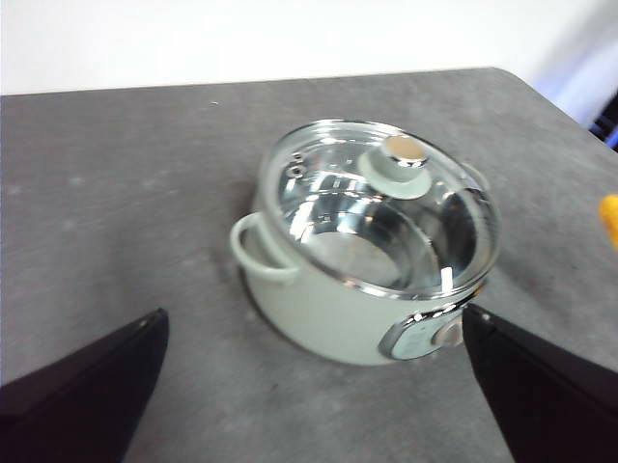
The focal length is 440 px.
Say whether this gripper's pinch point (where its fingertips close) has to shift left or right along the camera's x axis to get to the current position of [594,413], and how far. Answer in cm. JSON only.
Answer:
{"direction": "right", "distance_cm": 5.1}

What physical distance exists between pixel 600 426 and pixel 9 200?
577 mm

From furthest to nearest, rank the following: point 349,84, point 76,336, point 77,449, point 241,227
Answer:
1. point 349,84
2. point 76,336
3. point 241,227
4. point 77,449

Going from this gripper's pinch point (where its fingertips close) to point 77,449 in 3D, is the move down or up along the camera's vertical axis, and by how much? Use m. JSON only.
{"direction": "down", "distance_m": 0.017}

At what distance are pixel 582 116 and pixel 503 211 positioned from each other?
112.7 centimetres

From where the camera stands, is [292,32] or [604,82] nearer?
[292,32]

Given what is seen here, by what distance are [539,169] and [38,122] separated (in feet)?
2.59

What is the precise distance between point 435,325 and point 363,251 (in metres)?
0.17

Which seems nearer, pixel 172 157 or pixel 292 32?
pixel 172 157

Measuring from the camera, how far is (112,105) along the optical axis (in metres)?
0.65

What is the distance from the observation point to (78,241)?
0.47 metres

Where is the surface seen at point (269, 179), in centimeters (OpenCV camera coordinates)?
(-4.3, -4.8, 40.2)

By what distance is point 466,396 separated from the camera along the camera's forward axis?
451 mm

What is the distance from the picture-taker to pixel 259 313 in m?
0.46

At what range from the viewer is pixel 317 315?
380 mm

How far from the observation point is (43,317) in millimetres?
411

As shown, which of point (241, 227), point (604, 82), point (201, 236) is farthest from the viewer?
point (604, 82)

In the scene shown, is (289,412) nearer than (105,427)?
No

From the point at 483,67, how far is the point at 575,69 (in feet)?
1.36

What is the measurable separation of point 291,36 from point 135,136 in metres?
0.32

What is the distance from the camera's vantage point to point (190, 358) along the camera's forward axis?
415 mm

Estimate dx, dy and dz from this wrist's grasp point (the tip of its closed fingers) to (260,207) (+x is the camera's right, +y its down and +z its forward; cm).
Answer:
(-5.0, -4.9, 25.9)

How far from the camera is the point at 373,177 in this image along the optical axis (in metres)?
0.39

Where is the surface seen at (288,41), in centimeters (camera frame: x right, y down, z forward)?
(-4.9, -33.0, 76.2)

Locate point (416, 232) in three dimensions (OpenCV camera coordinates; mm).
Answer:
(120, 1, 525)

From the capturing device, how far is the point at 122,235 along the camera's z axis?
493 mm

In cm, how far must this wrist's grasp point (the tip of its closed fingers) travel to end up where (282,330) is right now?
29.8
